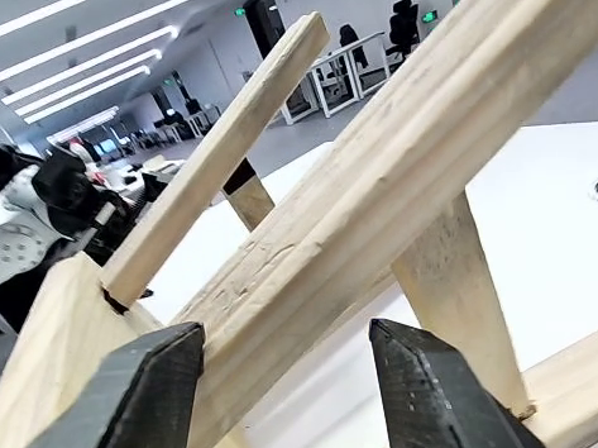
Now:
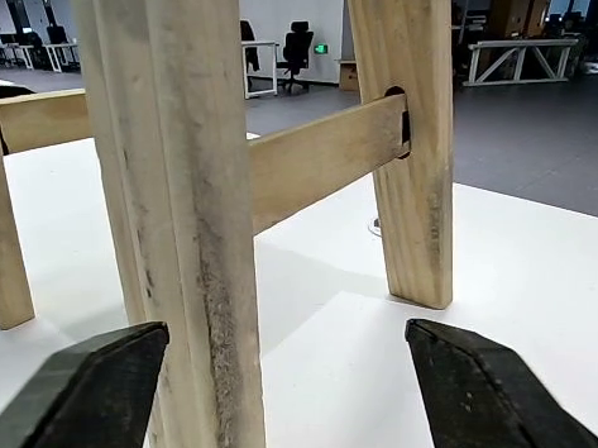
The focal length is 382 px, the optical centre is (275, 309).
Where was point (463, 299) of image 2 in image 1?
out of view
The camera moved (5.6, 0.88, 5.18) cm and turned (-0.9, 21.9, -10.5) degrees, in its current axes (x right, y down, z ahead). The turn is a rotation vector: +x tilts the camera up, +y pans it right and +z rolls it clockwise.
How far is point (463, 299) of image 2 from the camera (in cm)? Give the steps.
Match in image 1: out of view, so can't triangulate
Estimated depth ≈ 24.6 cm
